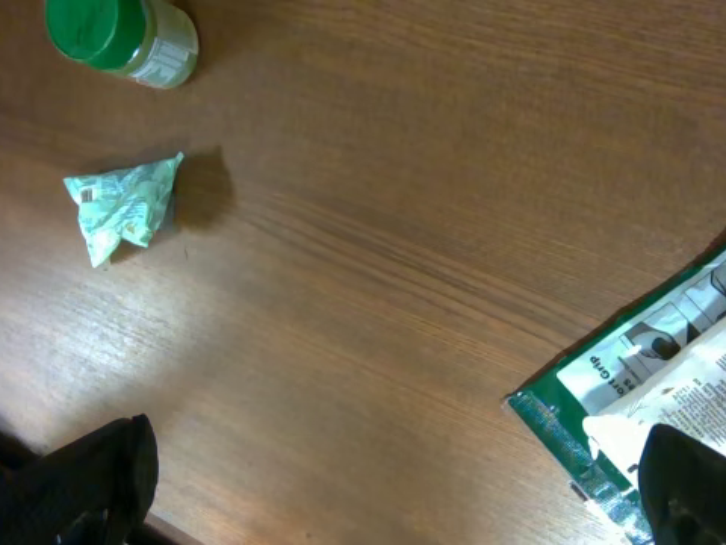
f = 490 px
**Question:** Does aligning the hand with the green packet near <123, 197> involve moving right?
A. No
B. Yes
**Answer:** A. No

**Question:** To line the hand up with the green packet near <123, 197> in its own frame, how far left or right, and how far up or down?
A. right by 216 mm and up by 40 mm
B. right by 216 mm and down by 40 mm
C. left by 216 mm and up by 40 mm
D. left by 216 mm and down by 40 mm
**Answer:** D. left by 216 mm and down by 40 mm

